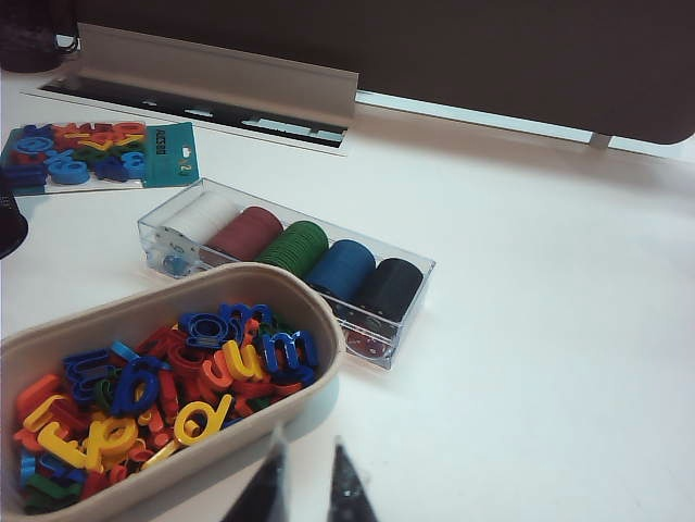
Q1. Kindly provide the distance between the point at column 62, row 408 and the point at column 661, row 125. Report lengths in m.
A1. ~0.680 meters

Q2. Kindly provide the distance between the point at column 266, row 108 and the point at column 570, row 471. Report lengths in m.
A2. ~0.524 meters

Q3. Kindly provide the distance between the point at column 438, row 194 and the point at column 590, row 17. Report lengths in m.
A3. ~0.266 meters

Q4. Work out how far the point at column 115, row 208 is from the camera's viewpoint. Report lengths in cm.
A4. It's roughly 43.4 centimeters from the lens.

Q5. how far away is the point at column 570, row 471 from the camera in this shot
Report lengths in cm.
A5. 28.8 centimeters.

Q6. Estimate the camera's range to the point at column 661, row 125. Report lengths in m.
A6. Looks like 0.609 meters.

